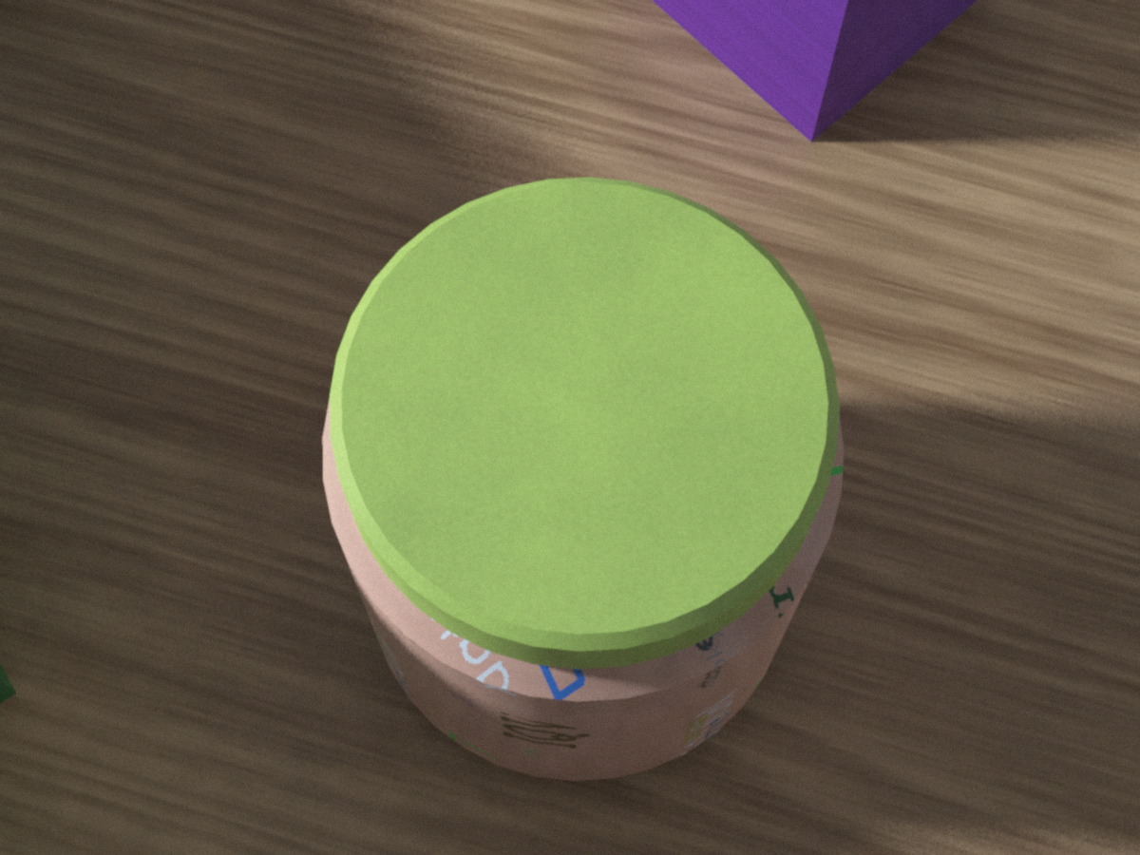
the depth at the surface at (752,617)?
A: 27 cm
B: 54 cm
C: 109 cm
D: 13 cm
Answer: A
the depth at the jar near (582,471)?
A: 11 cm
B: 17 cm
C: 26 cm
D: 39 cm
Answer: C
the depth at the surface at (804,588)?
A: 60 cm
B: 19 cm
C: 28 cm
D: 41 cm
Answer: C
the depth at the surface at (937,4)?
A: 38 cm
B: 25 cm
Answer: A
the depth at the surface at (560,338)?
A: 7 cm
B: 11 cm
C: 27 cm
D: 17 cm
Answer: C
